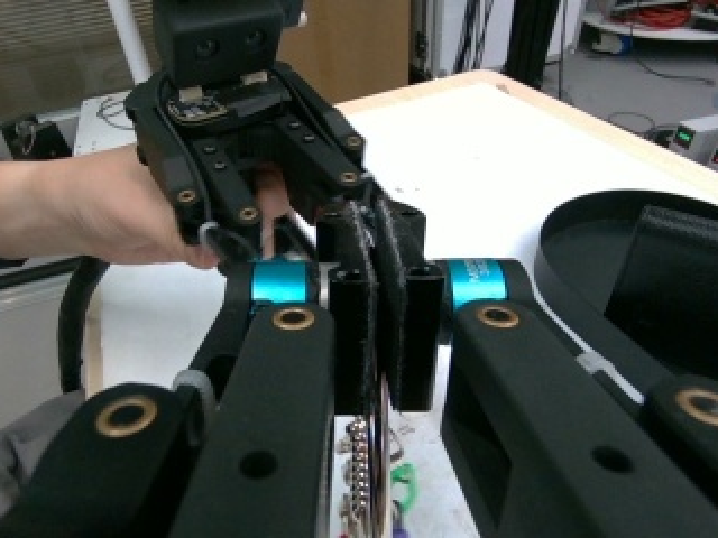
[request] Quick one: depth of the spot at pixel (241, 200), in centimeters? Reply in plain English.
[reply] 16.7 centimeters or so.
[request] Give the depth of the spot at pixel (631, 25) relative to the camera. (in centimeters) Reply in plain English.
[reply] Estimated at 249.0 centimeters.
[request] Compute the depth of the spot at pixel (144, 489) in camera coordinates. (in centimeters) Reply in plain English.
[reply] 4.8 centimeters, roughly.
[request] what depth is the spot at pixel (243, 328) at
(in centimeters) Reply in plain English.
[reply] I'd say 8.5 centimeters.
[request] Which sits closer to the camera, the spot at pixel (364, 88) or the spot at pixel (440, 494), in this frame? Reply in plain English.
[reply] The spot at pixel (440, 494), by the look of it.
